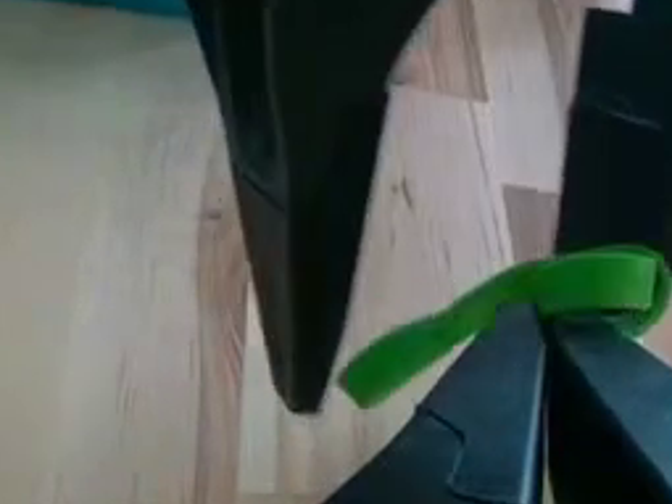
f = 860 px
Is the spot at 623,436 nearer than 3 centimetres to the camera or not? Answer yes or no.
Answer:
no
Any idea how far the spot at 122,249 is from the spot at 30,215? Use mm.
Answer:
Looks like 26 millimetres.
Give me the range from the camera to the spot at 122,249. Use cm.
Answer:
It's roughly 25.2 centimetres from the lens.
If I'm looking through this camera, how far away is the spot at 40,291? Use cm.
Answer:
That's 23.9 centimetres.
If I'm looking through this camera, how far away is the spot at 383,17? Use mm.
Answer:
102 millimetres, roughly.
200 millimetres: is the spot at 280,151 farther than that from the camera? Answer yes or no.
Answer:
no
